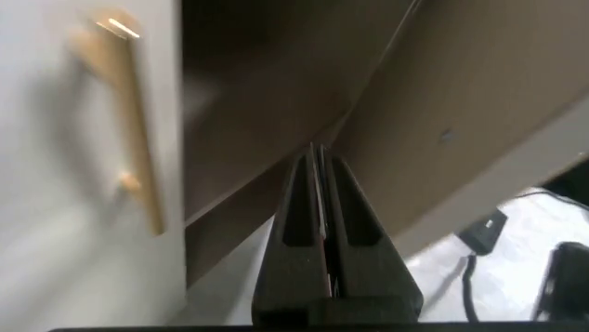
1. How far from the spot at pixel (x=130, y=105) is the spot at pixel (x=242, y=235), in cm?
61.0 centimeters
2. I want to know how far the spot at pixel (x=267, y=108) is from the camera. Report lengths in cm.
55.3 centimeters
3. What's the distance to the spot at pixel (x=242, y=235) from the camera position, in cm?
70.0 centimeters
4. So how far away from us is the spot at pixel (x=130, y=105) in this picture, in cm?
12.2 centimeters
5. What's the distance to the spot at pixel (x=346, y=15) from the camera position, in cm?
51.7 centimeters
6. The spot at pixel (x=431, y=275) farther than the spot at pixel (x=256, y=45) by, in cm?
26.5 centimeters
